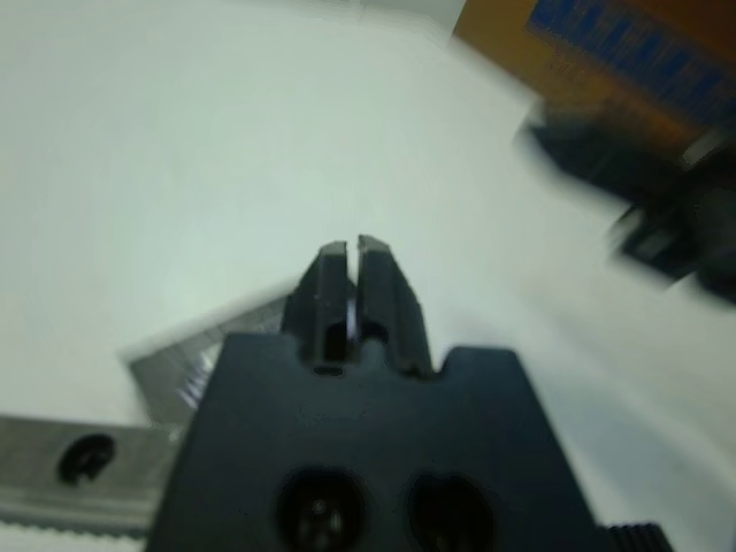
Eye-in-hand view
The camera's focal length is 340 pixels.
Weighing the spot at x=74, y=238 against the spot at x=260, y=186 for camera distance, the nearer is the spot at x=74, y=238.
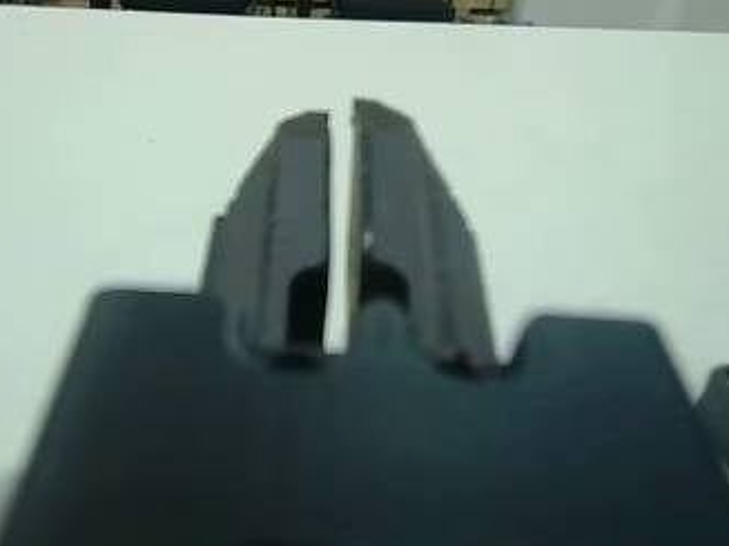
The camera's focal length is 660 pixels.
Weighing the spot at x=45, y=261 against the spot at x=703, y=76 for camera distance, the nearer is the spot at x=45, y=261.
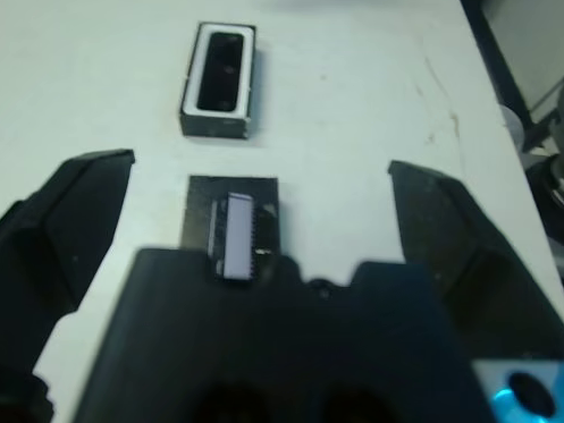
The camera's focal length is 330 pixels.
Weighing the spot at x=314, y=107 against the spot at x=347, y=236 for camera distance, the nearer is the spot at x=347, y=236.
